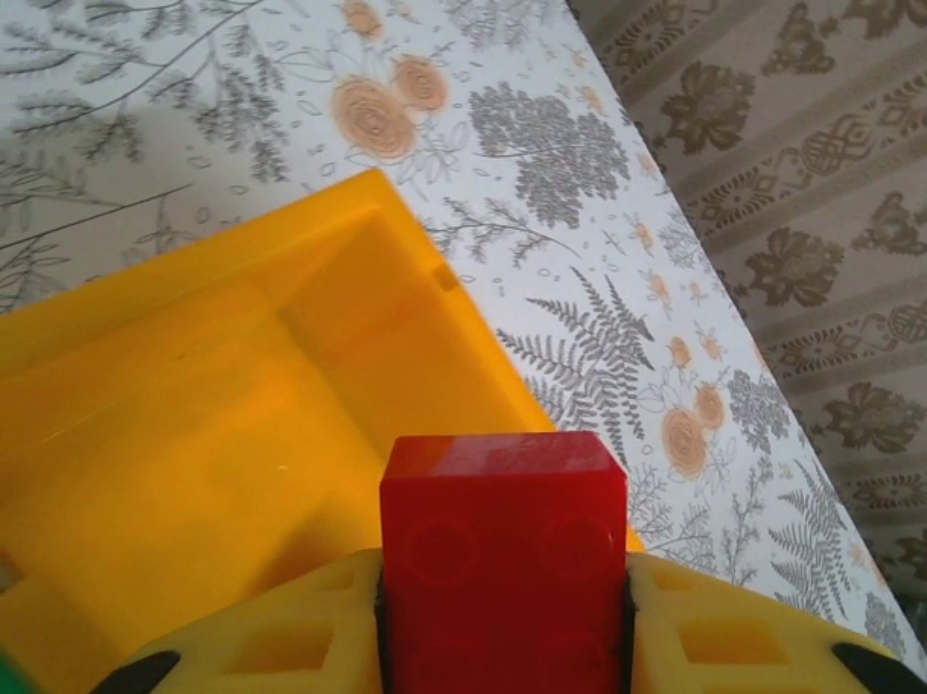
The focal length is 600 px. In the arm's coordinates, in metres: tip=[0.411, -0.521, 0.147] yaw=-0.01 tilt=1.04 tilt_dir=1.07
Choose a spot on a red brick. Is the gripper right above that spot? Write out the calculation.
Red brick: pixel (501, 550)
Where the gripper would land: (503, 583)
Offset right in the picture ~ -0.015 m
Offset up in the picture ~ 0.002 m
Picture right, in the arm's axes = (cos(yaw), sin(yaw)) = (cos(-0.01), sin(-0.01)) = (1.000, -0.010)
Picture up, in the arm's axes = (-sin(yaw), cos(yaw)) = (0.010, 1.000)
Move = offset right * picture right + offset up * picture up = -0.015 * (1.000, -0.010) + 0.002 * (0.010, 1.000) = (-0.015, 0.002) m
Goal = tip + move = (0.411, -0.521) + (-0.015, 0.002) = (0.396, -0.519) m
Length of the move = sqrt((-0.015)**2 + 0.002**2) = 0.015 m
Lined up (within 0.02 m)? 0.015 < 0.02, so yes
